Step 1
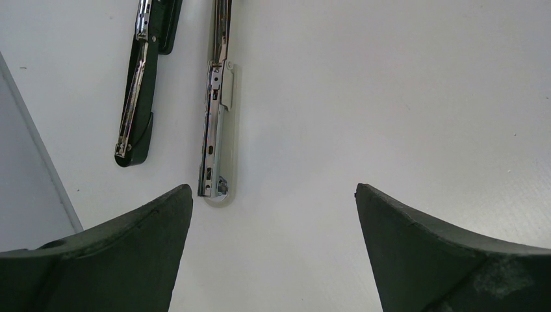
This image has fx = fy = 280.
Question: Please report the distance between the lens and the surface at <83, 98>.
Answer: 356mm

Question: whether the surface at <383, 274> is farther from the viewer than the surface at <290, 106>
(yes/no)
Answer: no

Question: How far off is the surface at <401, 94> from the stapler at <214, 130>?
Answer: 183mm

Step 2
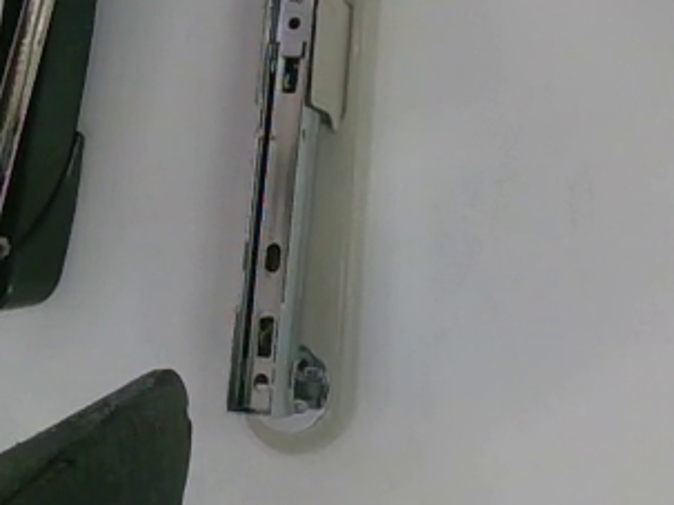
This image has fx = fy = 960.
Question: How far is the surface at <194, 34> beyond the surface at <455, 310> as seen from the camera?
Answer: 47mm

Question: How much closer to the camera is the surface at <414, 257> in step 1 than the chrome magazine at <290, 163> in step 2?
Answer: 205mm

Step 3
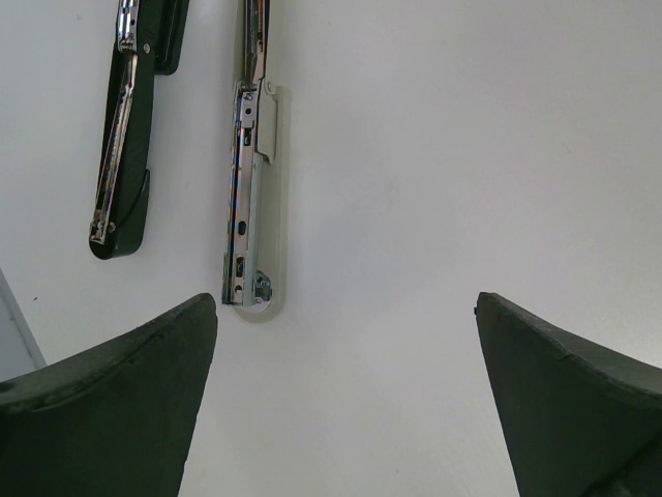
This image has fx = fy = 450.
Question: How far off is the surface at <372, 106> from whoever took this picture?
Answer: 276mm

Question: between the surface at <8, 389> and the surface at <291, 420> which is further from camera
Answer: the surface at <291, 420>

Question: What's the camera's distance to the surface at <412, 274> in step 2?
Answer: 303mm

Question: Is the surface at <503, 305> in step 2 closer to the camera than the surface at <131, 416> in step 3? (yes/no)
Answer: no

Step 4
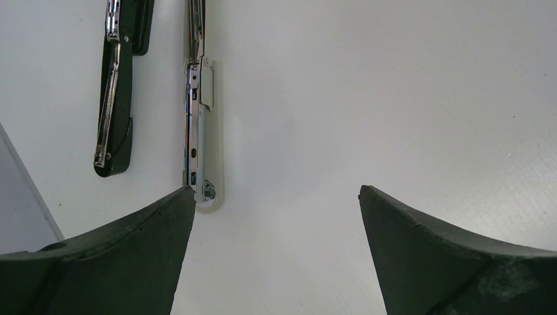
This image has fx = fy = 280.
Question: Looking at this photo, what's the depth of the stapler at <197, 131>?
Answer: 265mm

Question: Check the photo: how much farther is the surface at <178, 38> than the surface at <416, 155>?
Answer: 54mm

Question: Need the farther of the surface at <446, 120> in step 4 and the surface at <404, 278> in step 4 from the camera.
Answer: the surface at <446, 120> in step 4

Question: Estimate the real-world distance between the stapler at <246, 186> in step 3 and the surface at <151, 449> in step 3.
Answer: 191mm

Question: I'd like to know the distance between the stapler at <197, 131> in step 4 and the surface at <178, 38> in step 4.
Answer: 111mm

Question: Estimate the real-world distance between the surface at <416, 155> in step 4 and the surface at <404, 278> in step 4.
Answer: 169mm

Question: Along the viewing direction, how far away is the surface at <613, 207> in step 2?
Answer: 278mm

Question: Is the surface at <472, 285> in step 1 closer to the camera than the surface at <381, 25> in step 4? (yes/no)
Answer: yes

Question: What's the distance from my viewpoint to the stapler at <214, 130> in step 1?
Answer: 278mm

